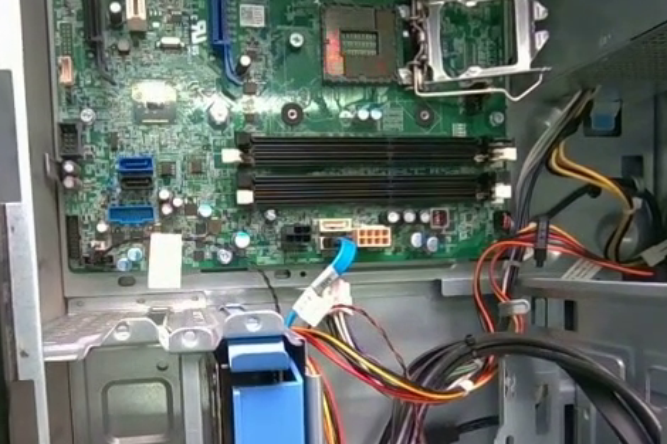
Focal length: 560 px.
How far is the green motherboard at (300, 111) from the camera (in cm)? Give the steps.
Real size ≈ 24.6 cm
Edge pixels: (57, 111), (504, 111)
Apparent size = 504 - 57 = 447 px
Depth = focal length * real size / apparent size = 560 * 24.6 / 447 = 30.8 cm
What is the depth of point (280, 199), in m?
0.30
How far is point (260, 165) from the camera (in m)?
0.29
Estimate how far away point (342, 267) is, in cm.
26.1
